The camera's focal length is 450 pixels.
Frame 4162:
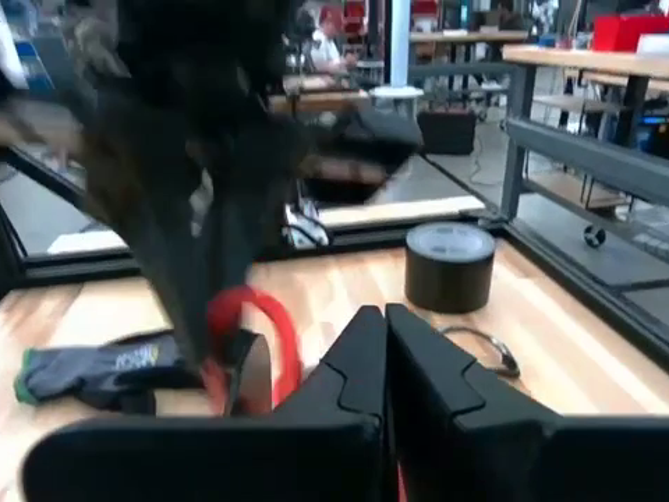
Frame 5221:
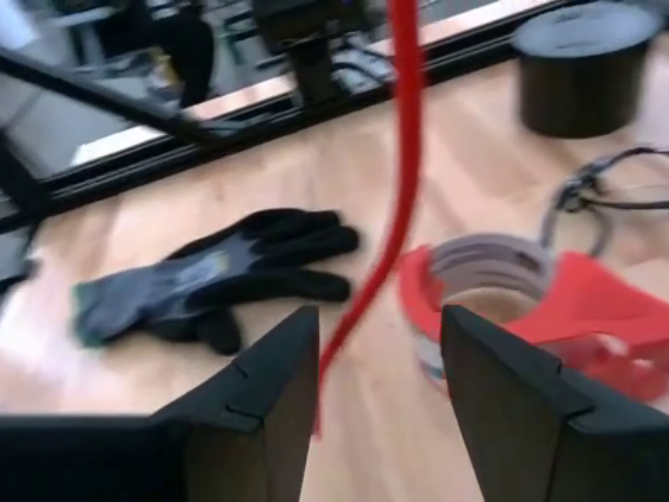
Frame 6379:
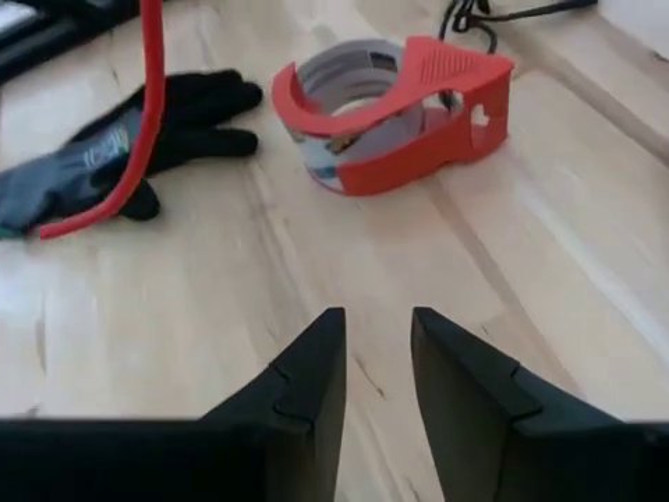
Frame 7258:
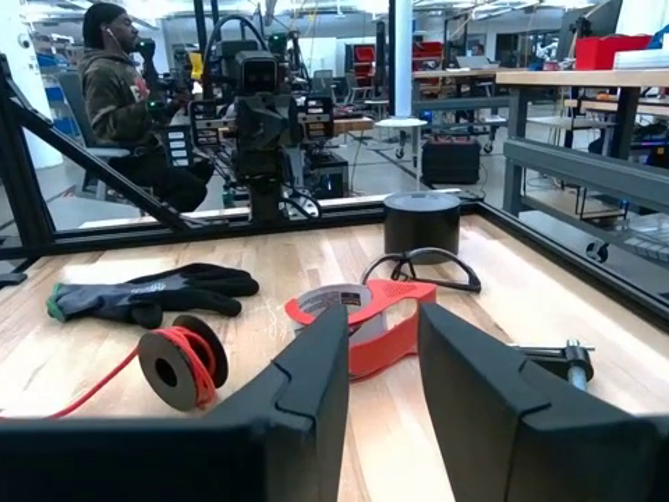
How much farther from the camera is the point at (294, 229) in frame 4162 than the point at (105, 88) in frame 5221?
226mm
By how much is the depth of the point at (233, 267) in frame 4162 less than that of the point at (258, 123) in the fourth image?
392mm
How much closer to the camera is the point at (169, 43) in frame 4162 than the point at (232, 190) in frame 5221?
325mm
